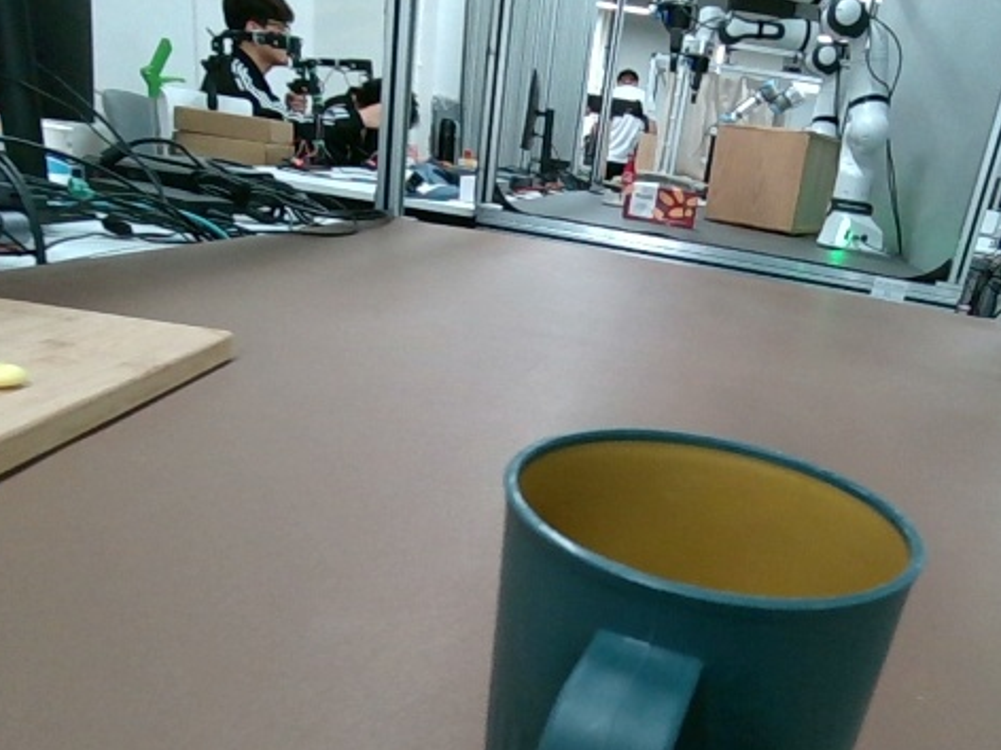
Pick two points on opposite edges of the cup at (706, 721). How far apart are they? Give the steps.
Real size ≈ 7.0 cm
Edge pixels: (490, 705), (856, 733)
Apparent size = √((856 − 490)² + (733 − 705)²) = 367 px
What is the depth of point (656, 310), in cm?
97.1
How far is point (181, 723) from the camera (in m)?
0.218
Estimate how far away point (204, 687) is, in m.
0.232
